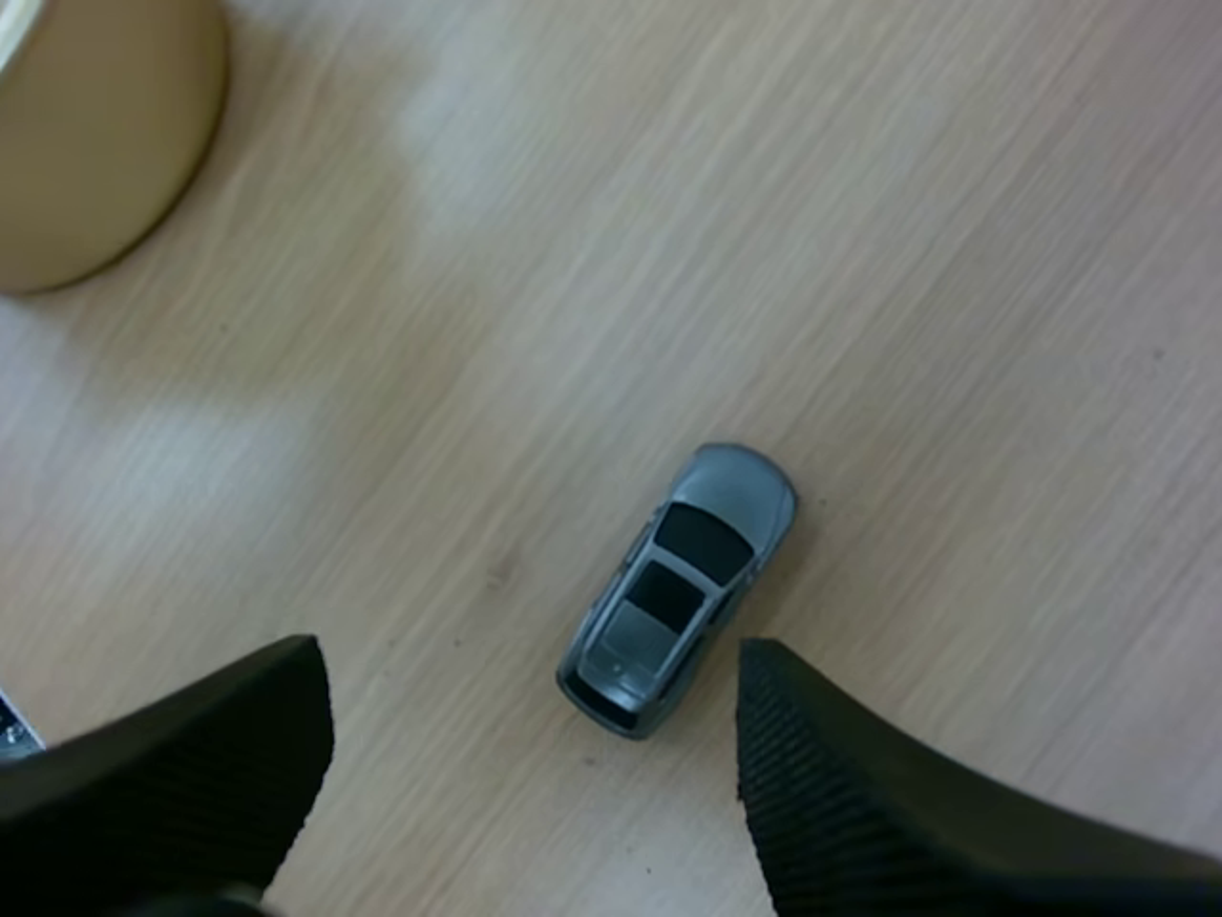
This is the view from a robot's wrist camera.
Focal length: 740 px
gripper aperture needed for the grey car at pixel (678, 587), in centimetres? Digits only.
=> 2.5
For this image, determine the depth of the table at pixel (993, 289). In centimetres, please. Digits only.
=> 16.8
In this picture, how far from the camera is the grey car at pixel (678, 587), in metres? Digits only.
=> 0.151
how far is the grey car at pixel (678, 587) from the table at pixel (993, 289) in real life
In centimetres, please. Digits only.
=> 10.0
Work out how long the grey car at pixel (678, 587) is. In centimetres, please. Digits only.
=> 6.6
